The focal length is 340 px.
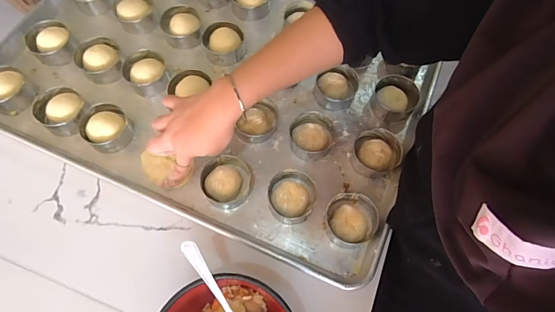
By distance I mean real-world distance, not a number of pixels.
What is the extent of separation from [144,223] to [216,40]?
279 millimetres

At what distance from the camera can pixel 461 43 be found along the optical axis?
33.4 centimetres

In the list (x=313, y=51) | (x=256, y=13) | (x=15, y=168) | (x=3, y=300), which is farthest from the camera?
(x=256, y=13)

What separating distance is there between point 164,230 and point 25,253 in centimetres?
16.6

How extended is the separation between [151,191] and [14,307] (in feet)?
0.635

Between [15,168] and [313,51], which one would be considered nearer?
[313,51]

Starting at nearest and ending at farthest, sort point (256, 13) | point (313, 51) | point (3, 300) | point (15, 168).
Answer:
point (313, 51) → point (3, 300) → point (15, 168) → point (256, 13)

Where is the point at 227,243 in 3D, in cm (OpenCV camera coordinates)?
(-6.2, 10.8, 42.4)

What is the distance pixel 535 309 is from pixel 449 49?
253 mm

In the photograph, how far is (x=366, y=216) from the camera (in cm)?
43.2

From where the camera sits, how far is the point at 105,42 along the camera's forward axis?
51.3 cm

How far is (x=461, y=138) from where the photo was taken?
0.729 ft

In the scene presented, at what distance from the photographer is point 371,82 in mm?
510

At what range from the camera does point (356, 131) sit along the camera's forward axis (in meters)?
0.479

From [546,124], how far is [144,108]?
469 millimetres

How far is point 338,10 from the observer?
0.346 meters

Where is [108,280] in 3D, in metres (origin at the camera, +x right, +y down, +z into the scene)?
(-0.200, 0.148, 0.410)

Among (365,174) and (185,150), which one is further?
(365,174)

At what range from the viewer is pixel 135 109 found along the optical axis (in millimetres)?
501

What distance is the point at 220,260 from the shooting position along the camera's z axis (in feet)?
1.393

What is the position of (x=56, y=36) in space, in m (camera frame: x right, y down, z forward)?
(-0.320, -0.173, 0.505)

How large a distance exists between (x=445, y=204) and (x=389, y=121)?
0.267m

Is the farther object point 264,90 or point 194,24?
point 194,24
